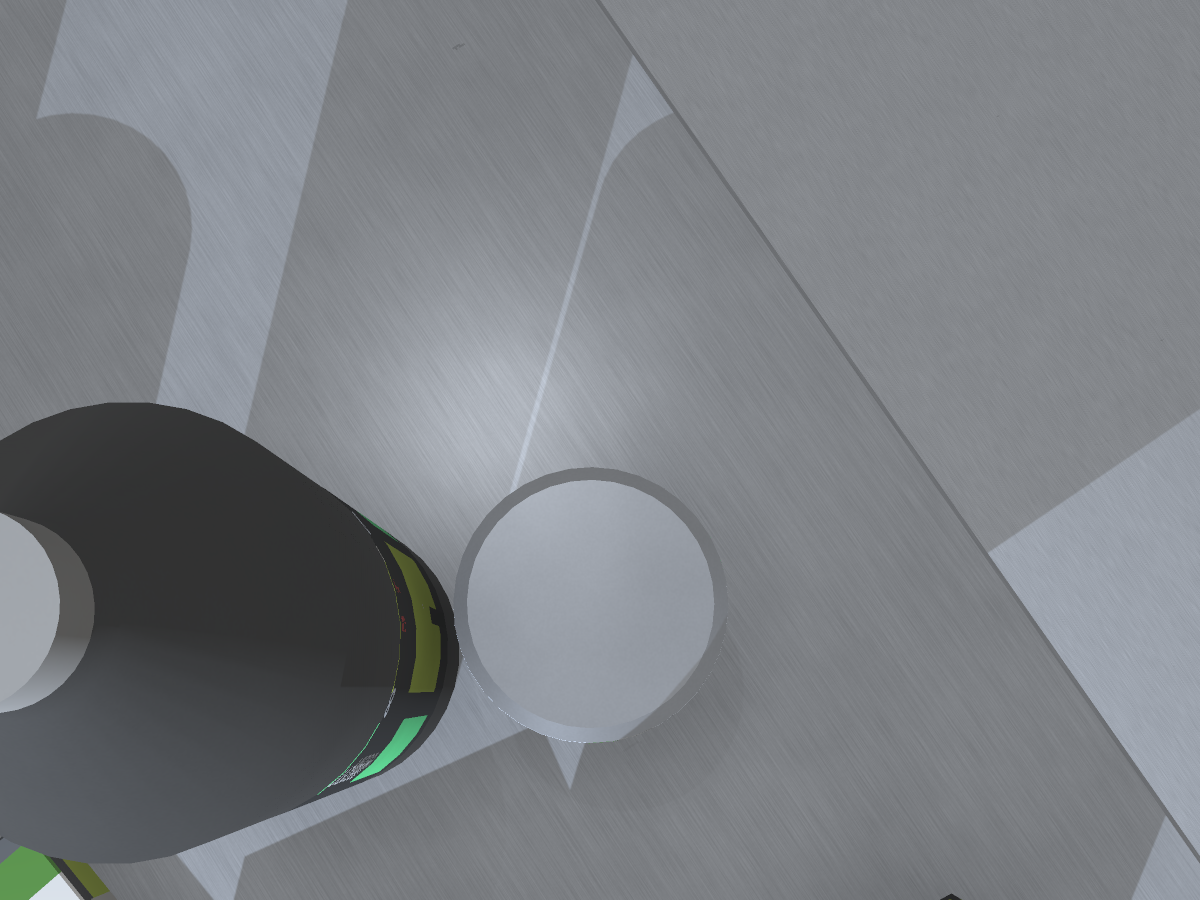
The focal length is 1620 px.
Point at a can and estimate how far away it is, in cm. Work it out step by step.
Location: (590, 605)
Edge pixels: (493, 508), (687, 702)
Apparent size = sqrt((687 - 493)^2 + (702 - 508)^2) = 274 px
True size ≈ 7.4 cm
Distance = focal length * true size / apparent size = 1620 * 7.4 / 274 = 43.8 cm
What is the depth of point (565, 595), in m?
0.433
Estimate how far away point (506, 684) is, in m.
0.429
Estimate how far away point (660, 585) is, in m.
0.433
